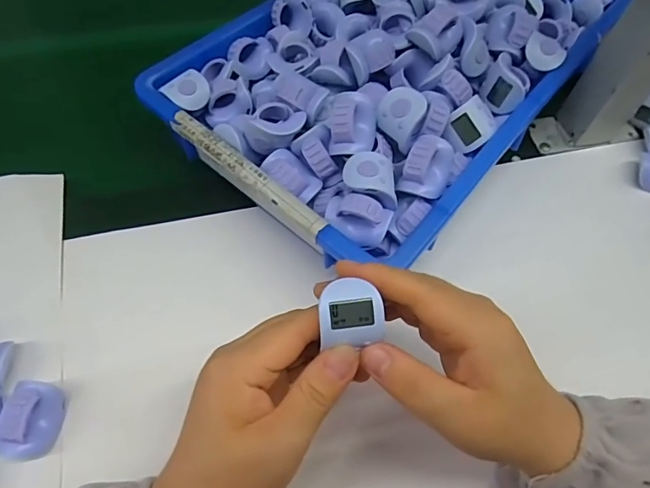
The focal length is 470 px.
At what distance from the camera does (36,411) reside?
0.274 meters

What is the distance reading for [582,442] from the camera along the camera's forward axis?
0.226 meters

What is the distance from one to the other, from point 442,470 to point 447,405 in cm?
10.1

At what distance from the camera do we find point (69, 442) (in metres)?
0.287

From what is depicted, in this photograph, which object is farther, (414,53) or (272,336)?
(414,53)

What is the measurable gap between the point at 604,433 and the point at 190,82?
33.7cm

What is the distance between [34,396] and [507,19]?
0.417 metres

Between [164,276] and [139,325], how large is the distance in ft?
0.158

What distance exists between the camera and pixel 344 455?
0.947ft

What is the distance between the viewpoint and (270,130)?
0.311m

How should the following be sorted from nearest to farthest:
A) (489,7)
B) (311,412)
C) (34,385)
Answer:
(311,412)
(34,385)
(489,7)

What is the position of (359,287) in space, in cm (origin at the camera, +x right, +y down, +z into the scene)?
(1.6, 2.0, 22.1)

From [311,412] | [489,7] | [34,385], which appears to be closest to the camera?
[311,412]

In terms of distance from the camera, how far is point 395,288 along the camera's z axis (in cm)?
22.2

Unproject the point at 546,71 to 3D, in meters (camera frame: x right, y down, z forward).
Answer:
(0.165, -0.129, 0.351)

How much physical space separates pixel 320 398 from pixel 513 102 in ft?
0.837

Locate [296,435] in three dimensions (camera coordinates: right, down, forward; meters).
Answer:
(-0.012, 0.085, 0.207)

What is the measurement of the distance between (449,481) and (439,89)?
0.255 m

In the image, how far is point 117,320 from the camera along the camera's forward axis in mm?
347

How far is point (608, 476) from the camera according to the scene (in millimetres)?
213

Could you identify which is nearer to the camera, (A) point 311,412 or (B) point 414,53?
(A) point 311,412

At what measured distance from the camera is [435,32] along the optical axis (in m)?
0.323

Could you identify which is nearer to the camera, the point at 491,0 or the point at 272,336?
the point at 272,336
